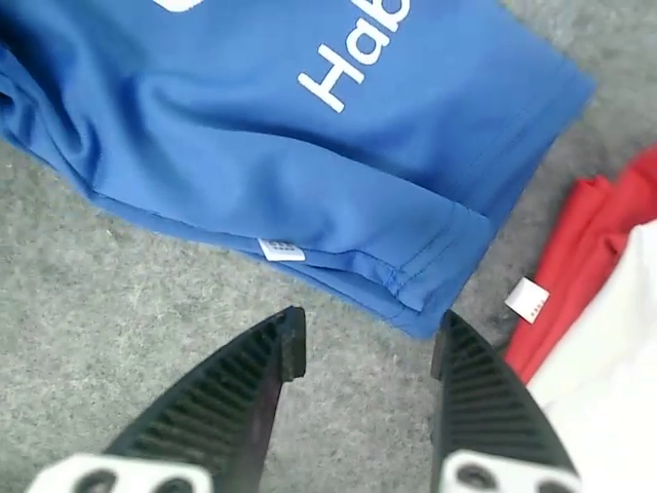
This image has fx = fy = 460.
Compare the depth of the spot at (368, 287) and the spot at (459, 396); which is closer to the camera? spot at (459, 396)
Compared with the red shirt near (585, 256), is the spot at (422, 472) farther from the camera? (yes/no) Yes
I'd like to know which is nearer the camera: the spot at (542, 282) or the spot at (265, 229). spot at (265, 229)
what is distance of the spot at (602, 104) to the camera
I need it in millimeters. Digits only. 192
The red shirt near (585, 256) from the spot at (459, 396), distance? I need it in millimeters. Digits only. 120
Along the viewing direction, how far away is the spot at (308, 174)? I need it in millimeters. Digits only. 166
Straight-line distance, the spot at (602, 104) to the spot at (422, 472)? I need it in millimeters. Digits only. 196
